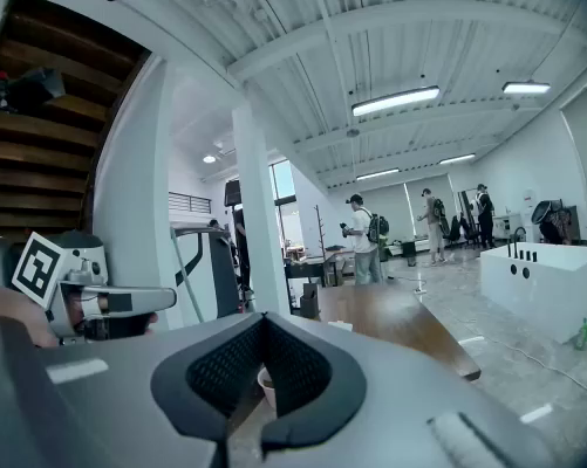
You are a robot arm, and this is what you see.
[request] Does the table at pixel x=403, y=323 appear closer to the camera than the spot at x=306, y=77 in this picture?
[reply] Yes
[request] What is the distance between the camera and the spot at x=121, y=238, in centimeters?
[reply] 92.0 cm
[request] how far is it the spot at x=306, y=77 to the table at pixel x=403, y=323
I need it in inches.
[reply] 91.0 in
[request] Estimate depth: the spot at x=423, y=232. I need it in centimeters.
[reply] 442.9 cm
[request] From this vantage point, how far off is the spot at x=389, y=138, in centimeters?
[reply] 314.1 cm
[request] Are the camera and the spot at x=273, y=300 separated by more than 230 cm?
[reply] No
